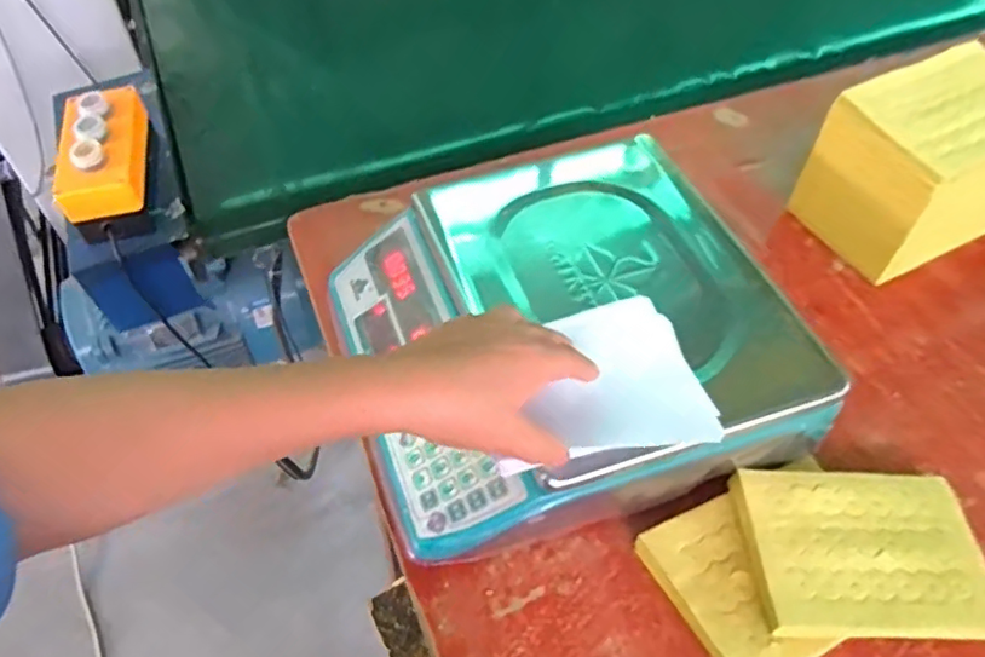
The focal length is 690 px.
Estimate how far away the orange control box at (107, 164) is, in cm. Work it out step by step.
Edges: (102, 90), (102, 221)
Physical size ≈ 13.3 cm
Size in the image = 221 - 90 = 131 px
Distance = focal length × physical size / size in the image = 690 × 13.3 / 131 = 70.1 cm
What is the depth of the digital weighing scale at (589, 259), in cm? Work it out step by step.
Edges: (387, 499), (843, 370)
Physical size ≈ 38.5 cm
Size in the image = √((843 - 387)² + (499 - 370)²) = 474 px
Distance = focal length × physical size / size in the image = 690 × 38.5 / 474 = 56.0 cm
